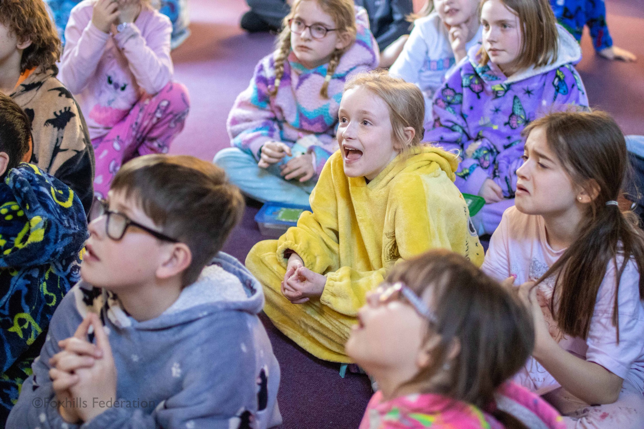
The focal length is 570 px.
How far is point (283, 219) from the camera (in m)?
2.189
